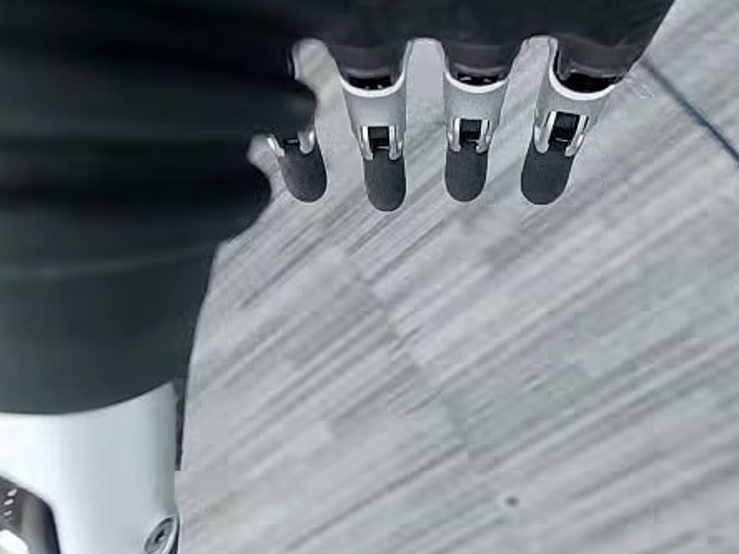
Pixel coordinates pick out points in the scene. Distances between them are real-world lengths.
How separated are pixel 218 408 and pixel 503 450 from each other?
43.5 centimetres

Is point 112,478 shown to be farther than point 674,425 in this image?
No

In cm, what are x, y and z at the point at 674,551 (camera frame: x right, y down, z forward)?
(34.2, 30.8, 57.6)

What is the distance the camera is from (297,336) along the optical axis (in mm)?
757

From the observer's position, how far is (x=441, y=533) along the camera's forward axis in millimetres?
671

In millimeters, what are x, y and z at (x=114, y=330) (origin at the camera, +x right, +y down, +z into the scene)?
(-32, 7, 65)

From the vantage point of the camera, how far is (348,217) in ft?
2.40

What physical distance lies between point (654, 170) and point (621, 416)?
0.28 meters

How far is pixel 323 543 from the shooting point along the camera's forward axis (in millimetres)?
733

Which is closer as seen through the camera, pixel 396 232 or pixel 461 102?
pixel 461 102

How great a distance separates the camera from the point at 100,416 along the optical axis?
78mm

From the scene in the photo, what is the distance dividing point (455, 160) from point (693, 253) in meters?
0.50

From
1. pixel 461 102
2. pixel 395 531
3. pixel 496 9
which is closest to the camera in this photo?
pixel 496 9

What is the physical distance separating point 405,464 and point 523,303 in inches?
10.44

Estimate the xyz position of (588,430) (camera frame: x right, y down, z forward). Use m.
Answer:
(0.257, 0.180, 0.610)

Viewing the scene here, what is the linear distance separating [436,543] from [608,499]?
0.22m

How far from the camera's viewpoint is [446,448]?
2.200ft

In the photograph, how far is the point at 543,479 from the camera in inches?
24.66

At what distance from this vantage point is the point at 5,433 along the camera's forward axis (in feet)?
0.25

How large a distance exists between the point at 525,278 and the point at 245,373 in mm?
432

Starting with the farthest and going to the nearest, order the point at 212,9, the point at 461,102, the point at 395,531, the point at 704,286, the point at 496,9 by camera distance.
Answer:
the point at 395,531 → the point at 704,286 → the point at 461,102 → the point at 496,9 → the point at 212,9

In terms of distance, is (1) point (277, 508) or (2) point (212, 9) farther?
(1) point (277, 508)

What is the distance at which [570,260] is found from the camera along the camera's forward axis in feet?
2.04
